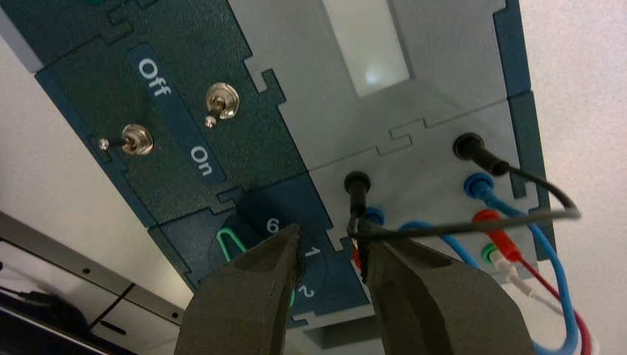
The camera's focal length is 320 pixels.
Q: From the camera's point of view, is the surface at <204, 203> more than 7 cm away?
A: yes
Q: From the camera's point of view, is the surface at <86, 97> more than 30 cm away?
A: no
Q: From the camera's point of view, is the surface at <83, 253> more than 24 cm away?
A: yes
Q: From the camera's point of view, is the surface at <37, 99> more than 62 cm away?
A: no
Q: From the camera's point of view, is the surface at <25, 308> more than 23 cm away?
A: yes
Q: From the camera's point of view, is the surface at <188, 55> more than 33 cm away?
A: no
